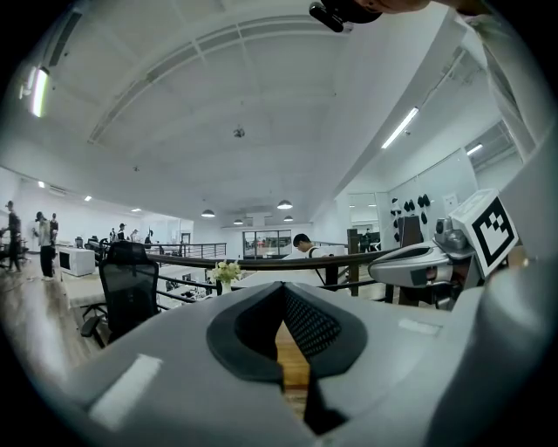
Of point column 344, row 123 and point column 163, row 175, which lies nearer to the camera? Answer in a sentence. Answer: Of point column 344, row 123 and point column 163, row 175, the lower depth value goes to point column 344, row 123.
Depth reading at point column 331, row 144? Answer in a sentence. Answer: The range from the camera to point column 331, row 144 is 242cm.
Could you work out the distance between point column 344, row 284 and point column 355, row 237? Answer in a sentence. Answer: distance from point column 344, row 284 to point column 355, row 237 is roughly 152cm
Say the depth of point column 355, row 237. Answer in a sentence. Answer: The z-distance from the camera to point column 355, row 237 is 213cm.
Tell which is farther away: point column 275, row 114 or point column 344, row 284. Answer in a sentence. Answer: As for point column 275, row 114 and point column 344, row 284, the farther away is point column 275, row 114.
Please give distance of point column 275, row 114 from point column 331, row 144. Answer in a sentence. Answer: Going straight from point column 275, row 114 to point column 331, row 144 covers 129cm.
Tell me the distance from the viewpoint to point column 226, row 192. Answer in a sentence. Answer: The camera sees point column 226, row 192 at a depth of 524cm.
